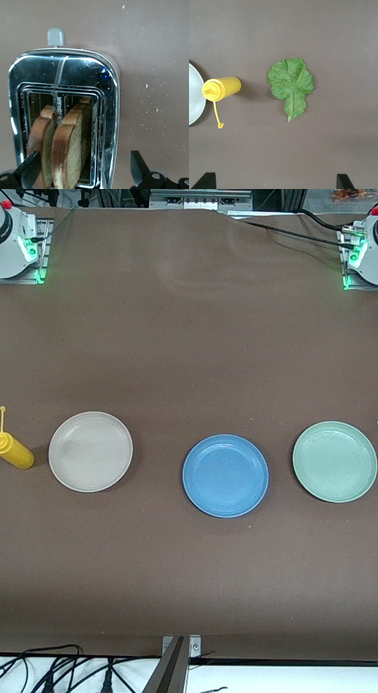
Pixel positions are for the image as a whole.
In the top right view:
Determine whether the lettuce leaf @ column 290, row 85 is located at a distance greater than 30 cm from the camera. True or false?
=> True.
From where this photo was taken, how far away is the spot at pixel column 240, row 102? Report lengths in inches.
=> About 22.7 in.
